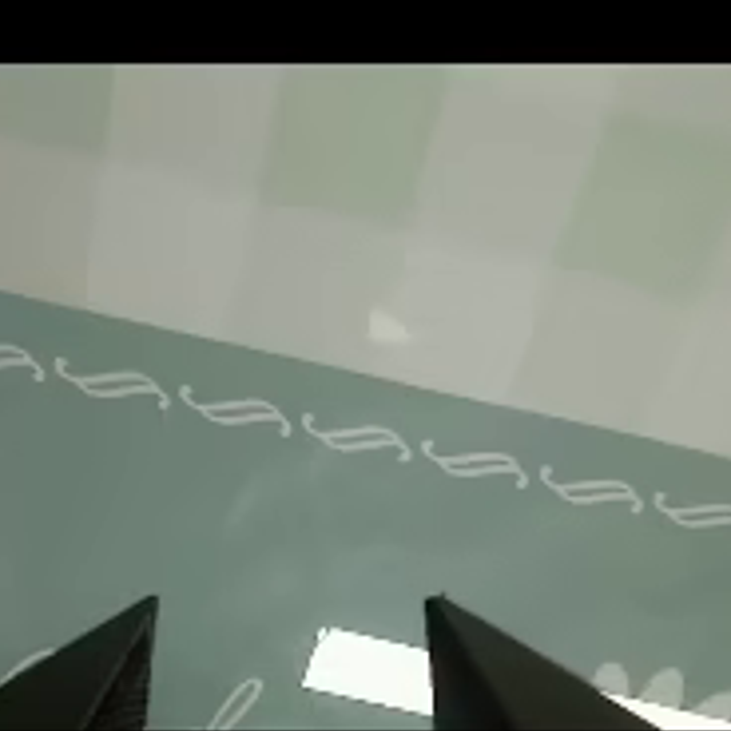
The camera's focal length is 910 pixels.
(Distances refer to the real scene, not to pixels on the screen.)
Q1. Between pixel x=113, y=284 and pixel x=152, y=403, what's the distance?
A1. roughly 3.6 centimetres

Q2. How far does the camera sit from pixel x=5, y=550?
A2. roughly 27.2 centimetres

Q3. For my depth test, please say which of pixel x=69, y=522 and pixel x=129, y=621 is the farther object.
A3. pixel x=69, y=522

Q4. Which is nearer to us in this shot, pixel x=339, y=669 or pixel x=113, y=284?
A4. pixel x=113, y=284

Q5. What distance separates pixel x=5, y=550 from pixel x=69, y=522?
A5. roughly 2.3 centimetres

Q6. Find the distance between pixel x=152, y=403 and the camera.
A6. roughly 25.8 centimetres

